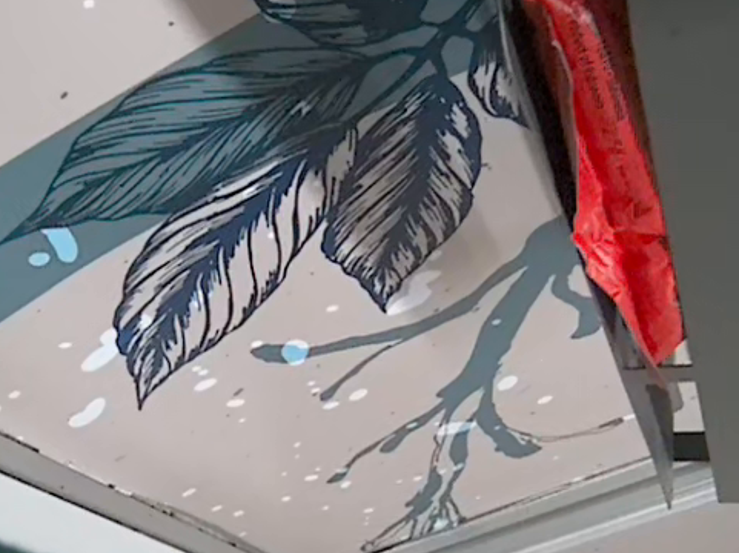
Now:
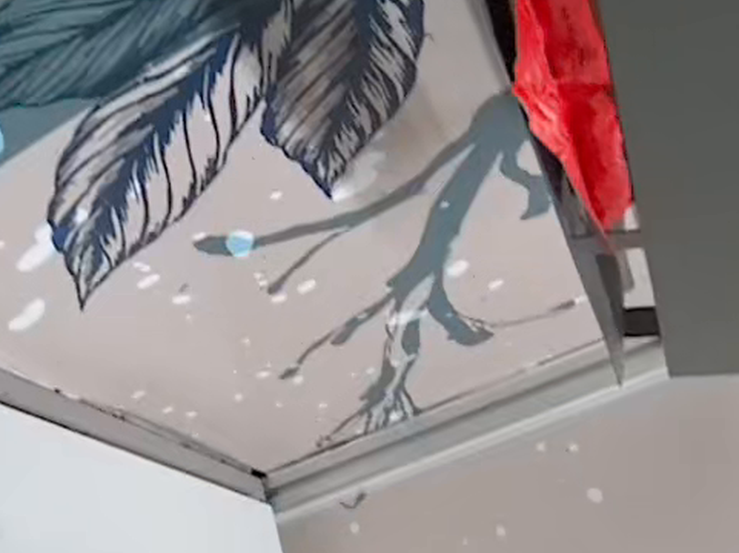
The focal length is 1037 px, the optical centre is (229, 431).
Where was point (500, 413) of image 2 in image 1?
[545, 526]
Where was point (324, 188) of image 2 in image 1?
[380, 302]
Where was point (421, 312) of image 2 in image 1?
[470, 424]
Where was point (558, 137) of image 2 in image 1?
[613, 279]
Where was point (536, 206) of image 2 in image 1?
[586, 327]
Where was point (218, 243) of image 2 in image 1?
[275, 351]
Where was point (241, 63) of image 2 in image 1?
[306, 186]
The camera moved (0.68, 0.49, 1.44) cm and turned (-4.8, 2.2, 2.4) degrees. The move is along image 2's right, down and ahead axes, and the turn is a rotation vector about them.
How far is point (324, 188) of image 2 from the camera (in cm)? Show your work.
Match in image 1: (380, 302)
Lens distortion: small, but non-square pixels can throw off triangulation
Depth: about 59.3 cm
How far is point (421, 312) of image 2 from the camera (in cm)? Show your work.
Match in image 1: (470, 424)
Lens distortion: small, but non-square pixels can throw off triangulation
Depth: about 77.6 cm
